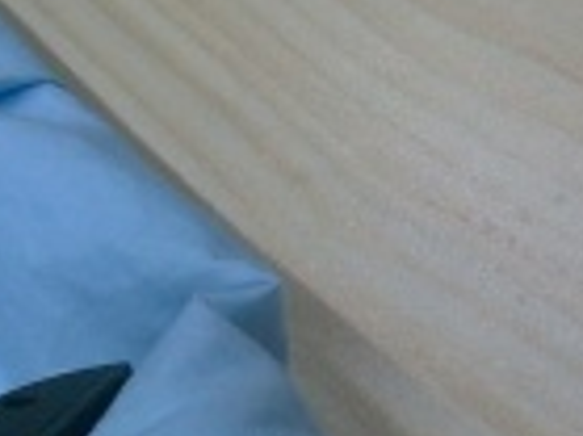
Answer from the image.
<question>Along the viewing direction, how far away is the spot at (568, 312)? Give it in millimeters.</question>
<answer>~105 mm</answer>
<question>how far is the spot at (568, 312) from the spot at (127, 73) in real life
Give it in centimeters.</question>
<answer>~7.4 cm</answer>
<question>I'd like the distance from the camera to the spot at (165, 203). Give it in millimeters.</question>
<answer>~89 mm</answer>
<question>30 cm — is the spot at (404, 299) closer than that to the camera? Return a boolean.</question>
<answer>True</answer>
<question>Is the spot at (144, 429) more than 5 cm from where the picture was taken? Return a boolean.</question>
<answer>True</answer>
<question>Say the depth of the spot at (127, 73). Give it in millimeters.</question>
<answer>~144 mm</answer>
